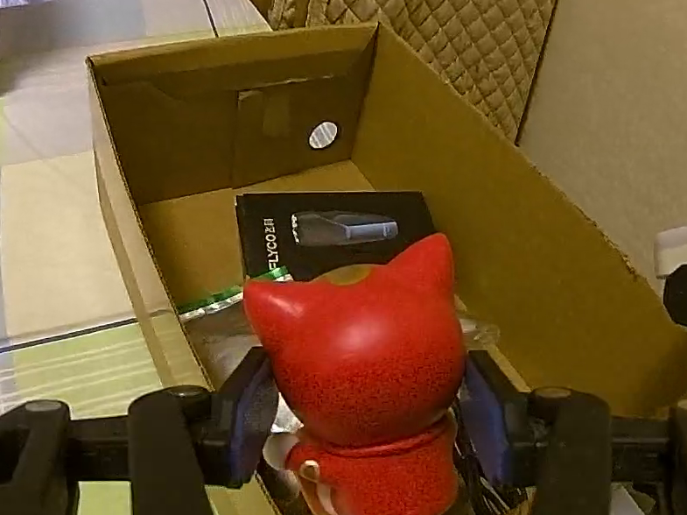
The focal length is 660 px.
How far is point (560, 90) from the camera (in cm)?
94.3
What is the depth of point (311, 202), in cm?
41.4
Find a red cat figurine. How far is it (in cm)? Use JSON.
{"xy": [363, 347], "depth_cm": 12.3}
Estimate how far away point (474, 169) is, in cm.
39.5
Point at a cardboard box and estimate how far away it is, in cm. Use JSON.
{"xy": [193, 122], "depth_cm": 42.1}
